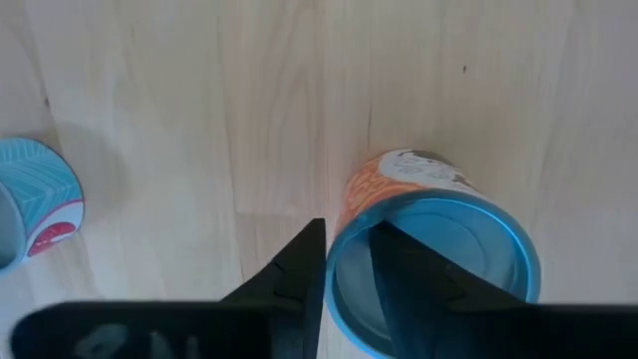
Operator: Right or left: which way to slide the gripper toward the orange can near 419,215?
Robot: right
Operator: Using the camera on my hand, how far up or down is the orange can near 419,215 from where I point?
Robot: up: 0.8 cm
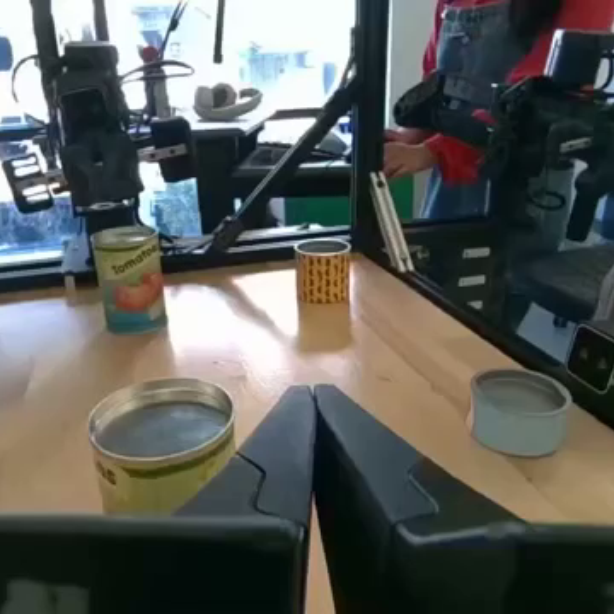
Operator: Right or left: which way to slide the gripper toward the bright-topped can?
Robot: left
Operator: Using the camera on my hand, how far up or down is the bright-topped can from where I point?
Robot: down: 7.9 cm
